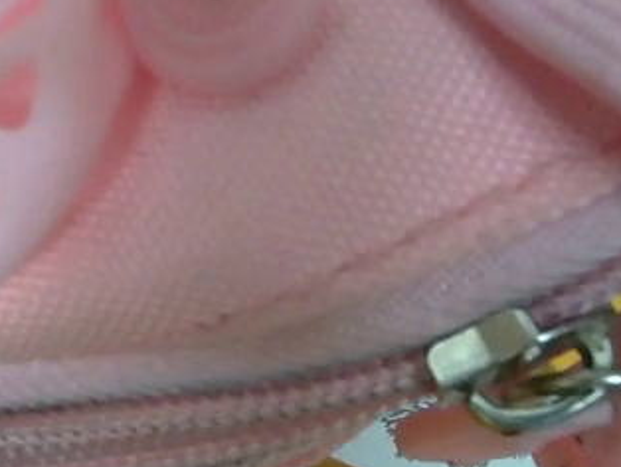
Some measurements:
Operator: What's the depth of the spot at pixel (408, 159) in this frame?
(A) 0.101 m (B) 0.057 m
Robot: B
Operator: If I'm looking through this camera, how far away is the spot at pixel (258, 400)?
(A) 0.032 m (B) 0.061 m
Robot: B
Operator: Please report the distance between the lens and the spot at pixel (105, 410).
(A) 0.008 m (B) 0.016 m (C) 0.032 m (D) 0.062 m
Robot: D
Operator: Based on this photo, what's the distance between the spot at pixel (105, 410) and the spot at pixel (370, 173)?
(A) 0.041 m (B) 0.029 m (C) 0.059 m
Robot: B
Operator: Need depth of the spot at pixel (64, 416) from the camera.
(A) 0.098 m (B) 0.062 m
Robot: B
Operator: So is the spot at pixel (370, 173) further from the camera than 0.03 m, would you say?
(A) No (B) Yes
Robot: B
